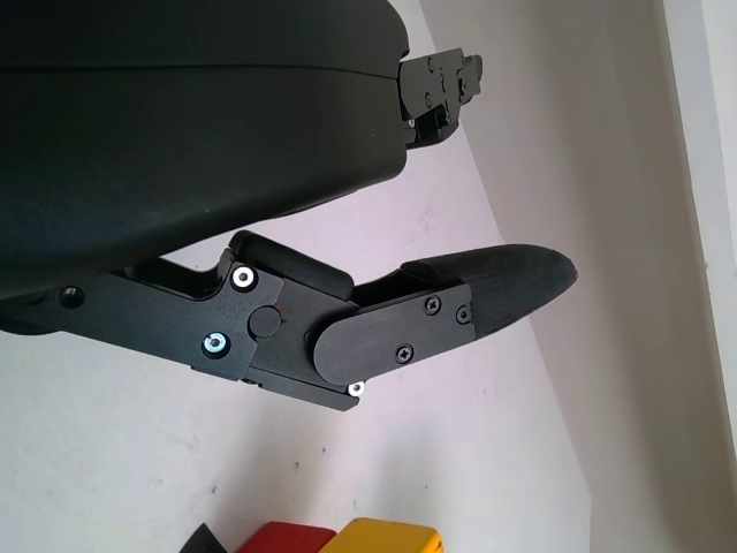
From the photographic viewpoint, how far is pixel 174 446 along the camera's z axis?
192 millimetres

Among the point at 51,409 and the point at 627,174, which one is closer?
the point at 51,409

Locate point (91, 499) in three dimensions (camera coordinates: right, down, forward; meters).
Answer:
(-0.099, 0.081, 0.161)

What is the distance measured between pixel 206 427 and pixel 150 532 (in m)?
0.045

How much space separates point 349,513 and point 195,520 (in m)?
0.122

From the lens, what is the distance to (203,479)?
0.201 metres

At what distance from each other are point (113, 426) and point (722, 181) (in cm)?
55.8

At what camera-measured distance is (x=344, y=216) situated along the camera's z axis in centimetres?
31.7

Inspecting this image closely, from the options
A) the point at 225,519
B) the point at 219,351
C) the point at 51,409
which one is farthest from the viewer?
the point at 225,519

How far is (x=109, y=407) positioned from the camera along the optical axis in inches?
6.77

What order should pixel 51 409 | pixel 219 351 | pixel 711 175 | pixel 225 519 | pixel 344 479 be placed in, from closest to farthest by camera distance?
pixel 219 351 < pixel 51 409 < pixel 225 519 < pixel 344 479 < pixel 711 175

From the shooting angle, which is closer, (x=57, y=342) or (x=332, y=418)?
(x=57, y=342)

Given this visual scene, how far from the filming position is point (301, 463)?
0.257m

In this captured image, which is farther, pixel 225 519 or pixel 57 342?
pixel 225 519

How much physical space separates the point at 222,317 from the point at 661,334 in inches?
26.12

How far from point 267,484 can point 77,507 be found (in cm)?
9.5

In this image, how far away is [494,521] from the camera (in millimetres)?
478

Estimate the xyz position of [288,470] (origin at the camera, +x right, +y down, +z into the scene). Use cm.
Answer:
(-4.4, 10.9, 24.8)

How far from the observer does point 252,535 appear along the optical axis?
0.218 meters

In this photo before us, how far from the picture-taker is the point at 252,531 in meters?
0.219

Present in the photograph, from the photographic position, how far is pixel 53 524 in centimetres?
15.0

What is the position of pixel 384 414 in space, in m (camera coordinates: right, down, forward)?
(0.012, 0.107, 0.341)

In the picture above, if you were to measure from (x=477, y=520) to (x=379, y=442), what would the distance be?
0.634 ft
